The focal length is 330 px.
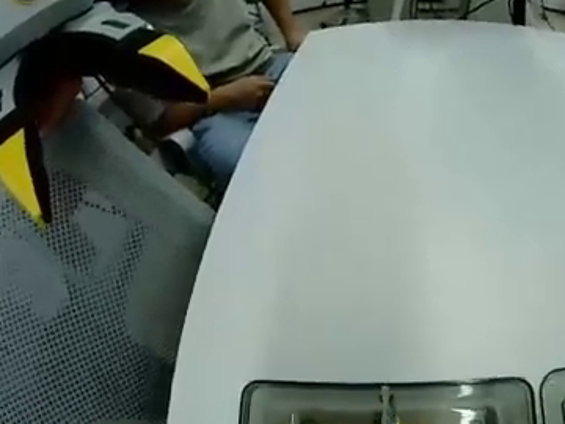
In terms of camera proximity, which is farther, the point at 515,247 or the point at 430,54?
the point at 430,54

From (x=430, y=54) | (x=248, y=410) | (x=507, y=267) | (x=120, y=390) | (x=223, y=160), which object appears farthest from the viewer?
(x=223, y=160)

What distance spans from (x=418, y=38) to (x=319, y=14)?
4028 millimetres

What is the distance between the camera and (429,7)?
2.51m

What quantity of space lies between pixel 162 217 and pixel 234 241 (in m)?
0.06

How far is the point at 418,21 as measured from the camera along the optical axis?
0.52 meters

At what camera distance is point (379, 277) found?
0.18 m

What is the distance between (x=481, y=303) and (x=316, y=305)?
9.5cm

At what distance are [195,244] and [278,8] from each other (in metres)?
1.02

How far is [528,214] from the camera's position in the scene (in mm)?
180

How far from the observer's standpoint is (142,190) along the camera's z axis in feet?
0.79

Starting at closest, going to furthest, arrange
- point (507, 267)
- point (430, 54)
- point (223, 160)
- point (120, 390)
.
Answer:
1. point (507, 267)
2. point (120, 390)
3. point (430, 54)
4. point (223, 160)

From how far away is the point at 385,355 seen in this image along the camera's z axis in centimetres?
15.3

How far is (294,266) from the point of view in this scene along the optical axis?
0.21 meters

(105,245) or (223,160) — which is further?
(223,160)

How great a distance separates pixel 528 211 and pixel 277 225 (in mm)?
180

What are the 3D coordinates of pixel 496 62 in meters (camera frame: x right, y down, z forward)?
(0.262, -0.221, 0.347)

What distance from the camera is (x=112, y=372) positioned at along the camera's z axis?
0.19m

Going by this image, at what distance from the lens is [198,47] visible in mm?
814

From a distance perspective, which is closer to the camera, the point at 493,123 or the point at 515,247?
the point at 515,247

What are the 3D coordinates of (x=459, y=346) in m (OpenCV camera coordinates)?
(0.089, 0.068, 0.142)

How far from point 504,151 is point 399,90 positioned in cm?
14.3

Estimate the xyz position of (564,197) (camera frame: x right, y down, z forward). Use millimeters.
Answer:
(202, -23, 180)
